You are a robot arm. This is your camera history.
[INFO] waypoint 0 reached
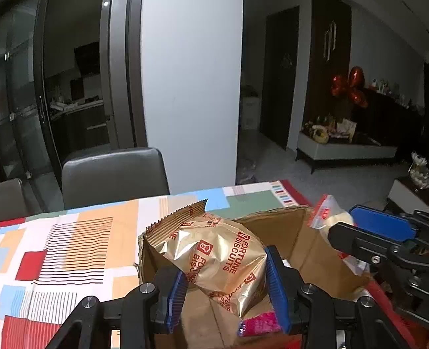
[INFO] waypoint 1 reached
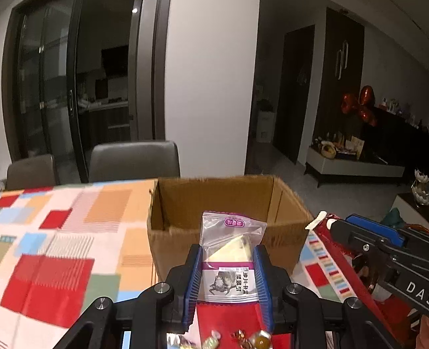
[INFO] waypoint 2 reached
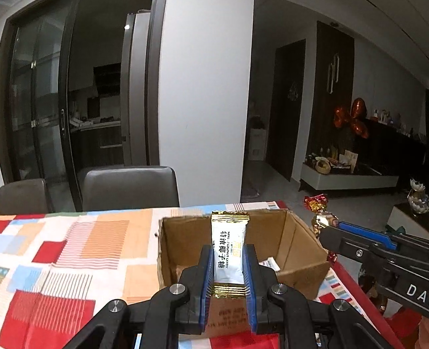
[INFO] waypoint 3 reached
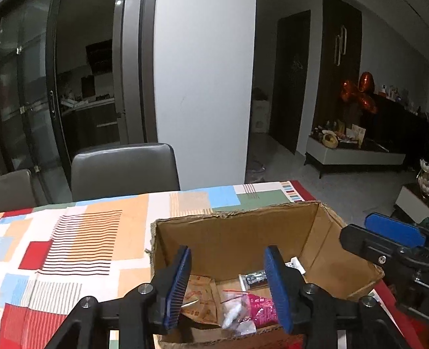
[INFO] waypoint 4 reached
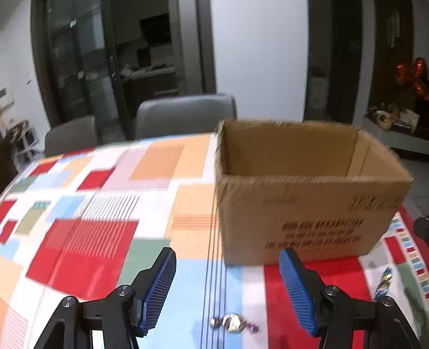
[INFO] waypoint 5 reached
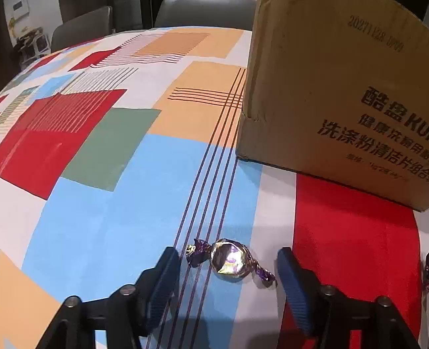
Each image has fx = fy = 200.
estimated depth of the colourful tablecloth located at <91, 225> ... 13.3 cm
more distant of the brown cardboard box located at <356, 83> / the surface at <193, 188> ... The surface at <193, 188>
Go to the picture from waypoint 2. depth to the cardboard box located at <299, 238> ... 31.7 cm
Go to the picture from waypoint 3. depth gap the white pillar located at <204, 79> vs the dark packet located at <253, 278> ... 84.2 cm
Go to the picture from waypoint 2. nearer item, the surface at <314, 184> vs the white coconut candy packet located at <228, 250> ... The white coconut candy packet located at <228, 250>
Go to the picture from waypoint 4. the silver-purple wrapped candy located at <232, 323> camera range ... 18.1 cm
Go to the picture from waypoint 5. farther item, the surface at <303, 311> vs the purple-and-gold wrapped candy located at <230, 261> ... The purple-and-gold wrapped candy located at <230, 261>
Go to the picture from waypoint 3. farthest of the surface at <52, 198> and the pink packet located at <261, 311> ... The surface at <52, 198>
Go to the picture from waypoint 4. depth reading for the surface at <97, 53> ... 118.9 cm
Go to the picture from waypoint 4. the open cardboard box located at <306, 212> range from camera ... 18.6 cm
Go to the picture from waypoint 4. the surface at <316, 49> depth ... 275.0 cm
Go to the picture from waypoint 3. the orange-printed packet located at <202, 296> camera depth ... 24.0 cm
